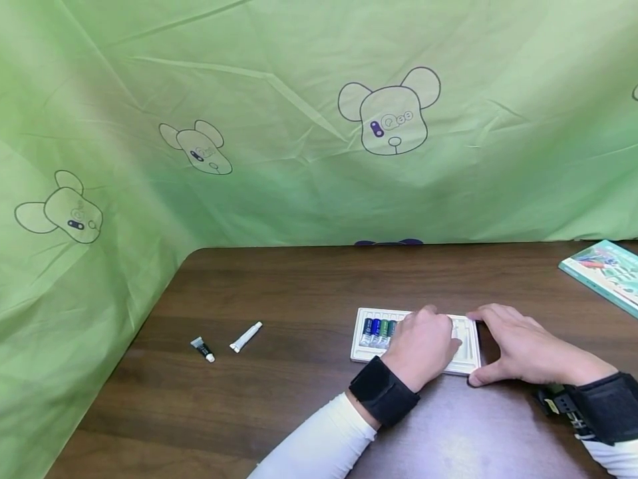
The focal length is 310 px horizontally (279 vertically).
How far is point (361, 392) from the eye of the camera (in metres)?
0.352

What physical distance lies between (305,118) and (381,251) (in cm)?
34.1

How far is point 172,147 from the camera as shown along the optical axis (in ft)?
1.750

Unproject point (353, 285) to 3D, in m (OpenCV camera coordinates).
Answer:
(0.065, 0.099, 0.588)

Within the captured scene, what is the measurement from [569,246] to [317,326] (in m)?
0.480

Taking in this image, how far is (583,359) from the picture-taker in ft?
1.066

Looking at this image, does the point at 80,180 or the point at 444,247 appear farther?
the point at 444,247

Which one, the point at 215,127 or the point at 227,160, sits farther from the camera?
the point at 227,160

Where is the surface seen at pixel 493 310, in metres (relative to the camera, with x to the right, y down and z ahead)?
(0.248, 0.112, 0.437)

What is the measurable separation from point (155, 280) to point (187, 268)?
0.088 m

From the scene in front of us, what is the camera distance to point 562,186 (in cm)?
45.5

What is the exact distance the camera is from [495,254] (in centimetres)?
57.5

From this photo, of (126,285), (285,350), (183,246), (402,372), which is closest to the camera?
(402,372)

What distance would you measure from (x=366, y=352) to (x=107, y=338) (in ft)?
1.381

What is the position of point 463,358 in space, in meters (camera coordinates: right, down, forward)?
(0.207, 0.191, 0.441)

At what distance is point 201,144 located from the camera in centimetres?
51.4

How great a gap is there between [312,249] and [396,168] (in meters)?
0.306

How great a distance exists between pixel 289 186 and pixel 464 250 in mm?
362

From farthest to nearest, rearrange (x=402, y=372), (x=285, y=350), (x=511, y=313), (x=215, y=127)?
(x=285, y=350)
(x=215, y=127)
(x=511, y=313)
(x=402, y=372)

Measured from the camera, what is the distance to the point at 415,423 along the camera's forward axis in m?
0.401

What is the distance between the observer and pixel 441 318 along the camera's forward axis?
15.64 inches

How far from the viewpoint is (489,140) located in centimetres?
39.0
